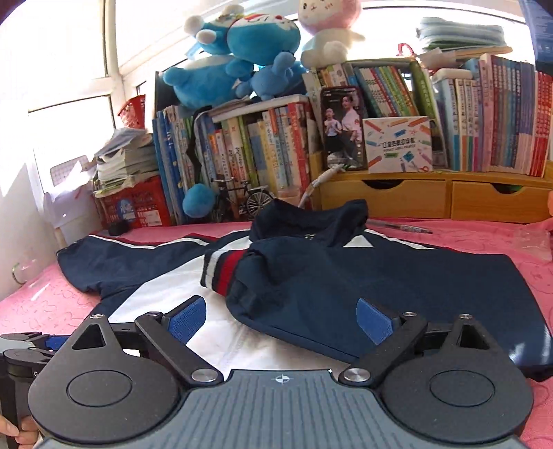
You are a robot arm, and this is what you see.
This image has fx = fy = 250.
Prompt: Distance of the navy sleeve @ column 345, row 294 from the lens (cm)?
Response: 24.0 centimetres

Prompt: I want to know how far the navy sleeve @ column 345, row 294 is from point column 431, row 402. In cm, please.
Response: 20.1 centimetres

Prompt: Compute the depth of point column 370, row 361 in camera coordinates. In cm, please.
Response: 6.3 centimetres

